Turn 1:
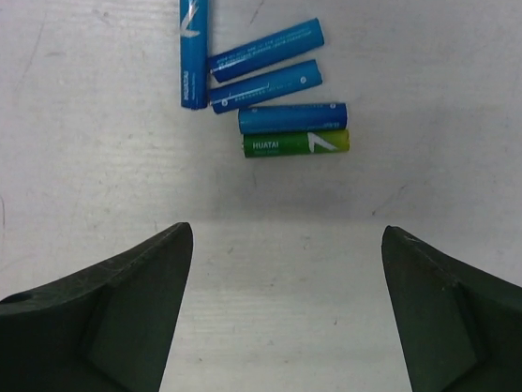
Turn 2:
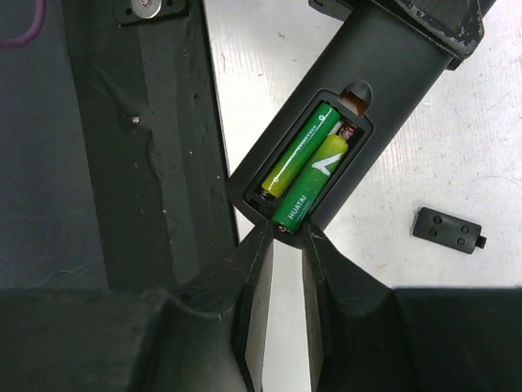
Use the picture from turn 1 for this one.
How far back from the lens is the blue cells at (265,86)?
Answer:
About 5.4 inches.
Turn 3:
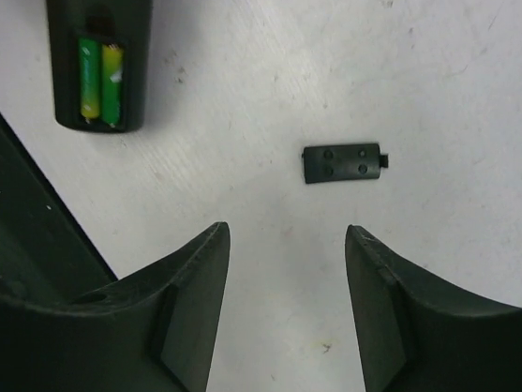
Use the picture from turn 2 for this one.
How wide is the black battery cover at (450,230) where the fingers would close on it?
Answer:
About 1.0 inches.
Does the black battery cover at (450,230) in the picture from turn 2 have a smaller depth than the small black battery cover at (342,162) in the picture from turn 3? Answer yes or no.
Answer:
No.
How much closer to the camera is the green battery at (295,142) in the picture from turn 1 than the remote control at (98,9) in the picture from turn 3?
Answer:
1.2 inches.
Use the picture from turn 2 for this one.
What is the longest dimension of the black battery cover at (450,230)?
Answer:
About 2.4 inches.
